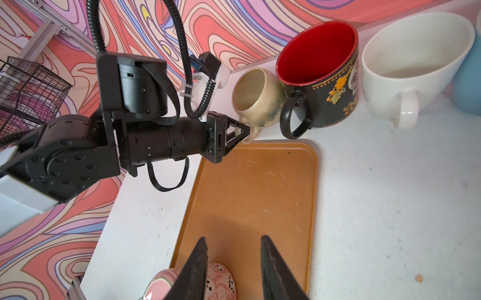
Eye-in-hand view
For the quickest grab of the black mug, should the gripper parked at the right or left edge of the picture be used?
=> right
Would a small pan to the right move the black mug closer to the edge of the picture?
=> no
